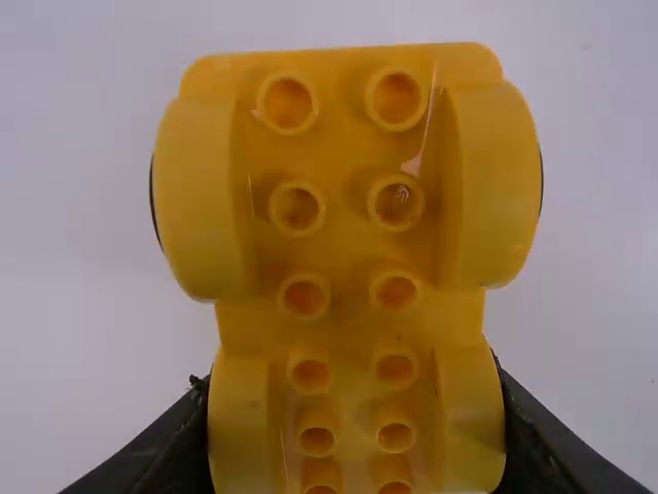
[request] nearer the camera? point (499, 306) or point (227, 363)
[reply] point (227, 363)
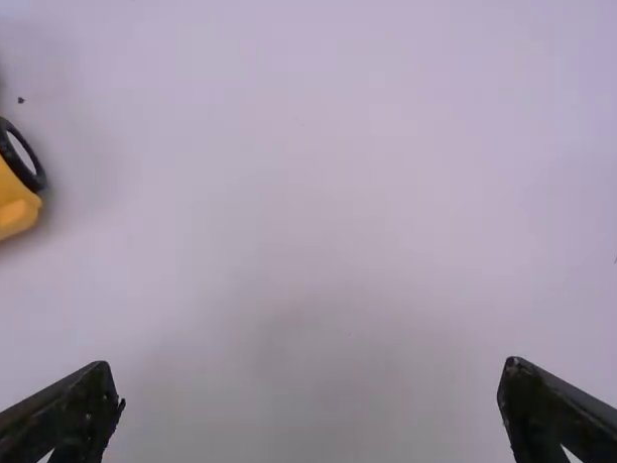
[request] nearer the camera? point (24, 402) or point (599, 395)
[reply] point (24, 402)
